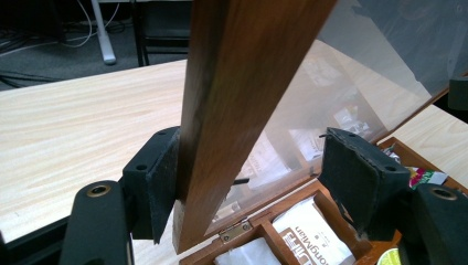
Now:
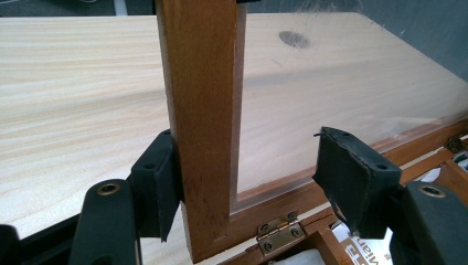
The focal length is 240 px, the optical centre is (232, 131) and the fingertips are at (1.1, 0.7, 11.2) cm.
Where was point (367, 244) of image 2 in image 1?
[302, 230]
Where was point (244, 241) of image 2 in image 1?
[212, 235]
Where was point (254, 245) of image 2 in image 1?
[217, 238]
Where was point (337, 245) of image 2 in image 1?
[275, 234]
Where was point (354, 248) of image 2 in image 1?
[293, 234]
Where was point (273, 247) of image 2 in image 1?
[229, 238]
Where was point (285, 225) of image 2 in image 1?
[238, 223]
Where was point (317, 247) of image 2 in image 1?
[263, 236]
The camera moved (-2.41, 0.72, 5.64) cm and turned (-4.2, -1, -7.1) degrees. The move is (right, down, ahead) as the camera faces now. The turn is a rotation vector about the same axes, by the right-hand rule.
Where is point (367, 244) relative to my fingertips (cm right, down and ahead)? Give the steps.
Match in image 1: (302, 230)
Lens distortion: small
With the camera's turn undone = (302, 230) rotated by (4.2, 1, 7.1) degrees = (293, 218)
Disparity in x = 293 - 367 = -74 px
Pixels from centre = 293 - 232 = 61 px
Depth = (focal length * move right - pixels from centre * move ahead) / disparity = (240 * (-2.41) - 61 * 5.64) / (-74) = (-578.4 - 344.04) / (-74) = -922.44 / (-74) = 12.5 cm
Right of the camera = (x - centre x) * depth / focal length = (367 - 232) * 12.5 / 240 = 7.0 cm
Down from the camera = (y - centre y) * depth / focal length = (244 - 131) * 12.5 / 240 = 5.9 cm
From the fingertips = (right, down, depth) - fingertips = (7.0, 5.9, 12.5) - (1.1, 0.7, 11.2) = (5.9, 5.2, 1.3) cm
Between the fingers? no
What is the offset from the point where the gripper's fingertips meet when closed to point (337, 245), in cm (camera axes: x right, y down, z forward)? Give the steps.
Match in image 1: (275, 234)
Lens distortion: small
With the camera's turn undone = (275, 234) rotated by (4.2, 1, 7.1) degrees = (266, 219)
Disparity in x = 266 - 337 = -71 px
Pixels from centre = 266 - 232 = 34 px
Depth = (focal length * move right - pixels from centre * move ahead) / disparity = (240 * (-2.41) - 34 * 5.64) / (-71) = (-578.4 - 191.76) / (-71) = -770.16 / (-71) = 10.8 cm
Right of the camera = (x - centre x) * depth / focal length = (337 - 232) * 10.8 / 240 = 4.7 cm
Down from the camera = (y - centre y) * depth / focal length = (245 - 131) * 10.8 / 240 = 5.1 cm
From the fingertips = (right, down, depth) - fingertips = (4.7, 5.1, 10.8) - (1.1, 0.7, 11.2) = (3.6, 4.4, -0.4) cm
Between the fingers? no
